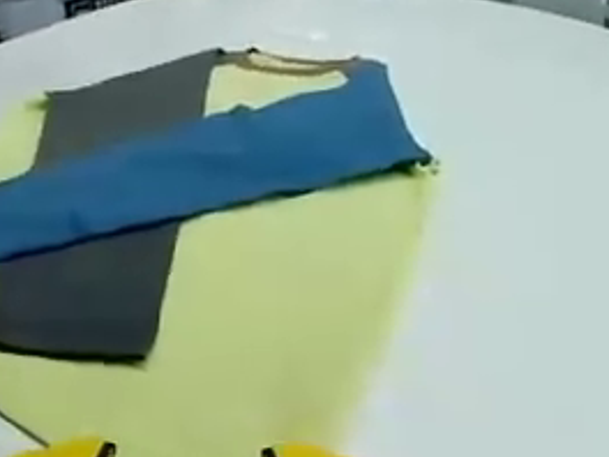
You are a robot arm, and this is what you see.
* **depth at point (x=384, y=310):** 199 millimetres
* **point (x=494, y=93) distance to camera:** 439 millimetres
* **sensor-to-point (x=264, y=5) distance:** 828 millimetres
